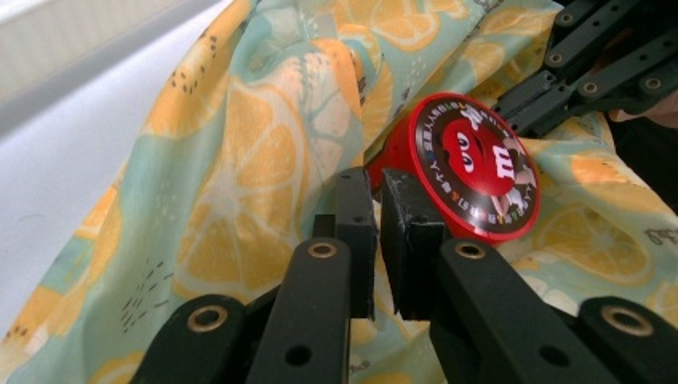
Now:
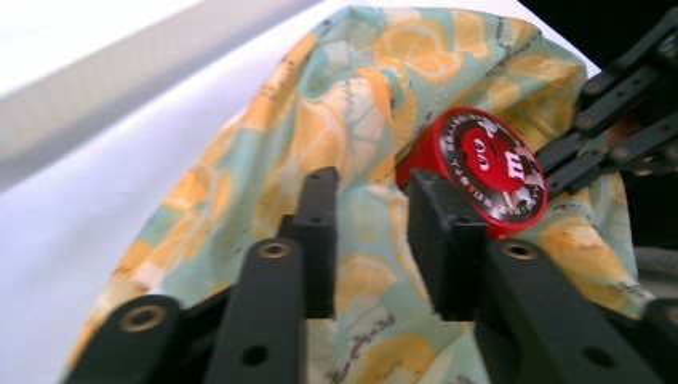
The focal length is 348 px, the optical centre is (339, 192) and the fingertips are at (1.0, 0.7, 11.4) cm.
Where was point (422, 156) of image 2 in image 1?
[396, 155]
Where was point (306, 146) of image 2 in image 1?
[246, 148]
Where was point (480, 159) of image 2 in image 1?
[464, 158]
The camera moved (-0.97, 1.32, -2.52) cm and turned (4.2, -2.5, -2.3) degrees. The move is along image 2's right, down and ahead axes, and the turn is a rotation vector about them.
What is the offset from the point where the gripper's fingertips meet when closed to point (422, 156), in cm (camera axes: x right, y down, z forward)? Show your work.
Same point in image 1: (396, 155)
Lens distortion: small
Without the rotation = (396, 155) rotated by (-4.2, 2.5, 2.3) degrees = (412, 183)
Parallax in y = 183 - 156 = 27 px
Pixels from centre = 183 - 192 = -9 px
Depth = (focal length · move down - pixels from centre · move ahead) / parallax = (348 · 1.32 - (-9) · (-2.52)) / 27 = (459.36 - 22.68) / 27 = 436.68 / 27 = 16.2 cm
Right of the camera = (x - centre x) · depth / focal length = (422 - 339) · 16.2 / 348 = 3.9 cm
Down from the camera = (y - centre y) · depth / focal length = (156 - 192) · 16.2 / 348 = -1.7 cm
Offset = (right, down, depth) - fingertips = (3.9, -1.7, 16.2) - (1.0, 0.7, 11.4) = (2.9, -2.4, 4.8) cm
Between the fingers? no
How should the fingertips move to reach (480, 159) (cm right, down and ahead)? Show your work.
Same point in image 1: (464, 158)
Lens distortion: small
Without the rotation = (464, 158) rotated by (-4.2, 2.5, 2.3) degrees = (482, 189)
Parallax in y = 189 - 159 = 30 px
Pixels from centre = 189 - 192 = -3 px
Depth = (focal length · move down - pixels from centre · move ahead) / parallax = (348 · 1.32 - (-3) · (-2.52)) / 30 = (459.36 - 7.56) / 30 = 451.8 / 30 = 15.1 cm
Right of the camera = (x - centre x) · depth / focal length = (480 - 339) · 15.1 / 348 = 6.1 cm
Down from the camera = (y - centre y) · depth / focal length = (159 - 192) · 15.1 / 348 = -1.4 cm
Offset = (right, down, depth) - fingertips = (6.1, -1.4, 15.1) - (1.0, 0.7, 11.4) = (5.1, -2.1, 3.7) cm
Between the fingers? no
